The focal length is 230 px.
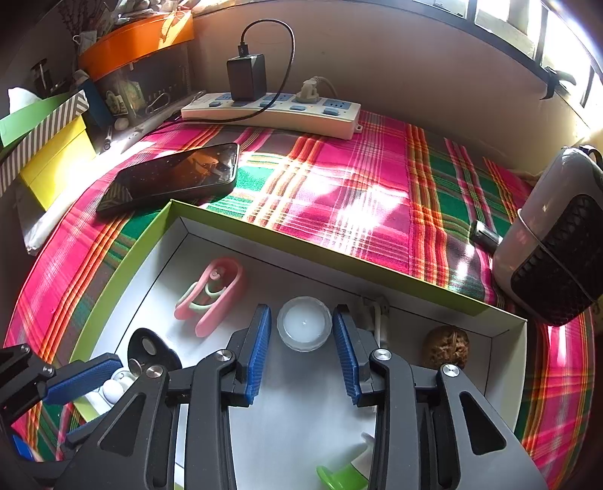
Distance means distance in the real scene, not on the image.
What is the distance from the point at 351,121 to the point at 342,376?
9.57 inches

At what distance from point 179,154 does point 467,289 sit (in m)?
0.296

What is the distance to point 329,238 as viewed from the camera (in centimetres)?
16.1

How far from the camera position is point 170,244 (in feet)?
0.471

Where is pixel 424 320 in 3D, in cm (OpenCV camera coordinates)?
(7.6, 4.1, 12.3)

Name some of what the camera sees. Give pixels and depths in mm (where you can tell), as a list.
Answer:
- small heater [557, 233]
- black phone [172, 175]: 191 mm
- walnut [446, 347]: 96 mm
- round white tealight candle [304, 323]: 109 mm
- charger [247, 78]: 230 mm

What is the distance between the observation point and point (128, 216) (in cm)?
17.6

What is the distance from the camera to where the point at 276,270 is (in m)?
0.143

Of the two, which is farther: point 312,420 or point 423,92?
point 423,92

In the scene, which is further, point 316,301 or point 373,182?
point 373,182

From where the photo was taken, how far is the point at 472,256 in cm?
15.4

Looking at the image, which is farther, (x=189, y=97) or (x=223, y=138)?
(x=189, y=97)

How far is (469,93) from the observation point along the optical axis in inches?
9.04

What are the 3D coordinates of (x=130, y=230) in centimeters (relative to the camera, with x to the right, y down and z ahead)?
(-15.1, -1.9, 16.6)

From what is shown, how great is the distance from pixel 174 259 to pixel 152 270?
20 millimetres

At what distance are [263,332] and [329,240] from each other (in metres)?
0.084

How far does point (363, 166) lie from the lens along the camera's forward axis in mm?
211

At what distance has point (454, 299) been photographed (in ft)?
0.335
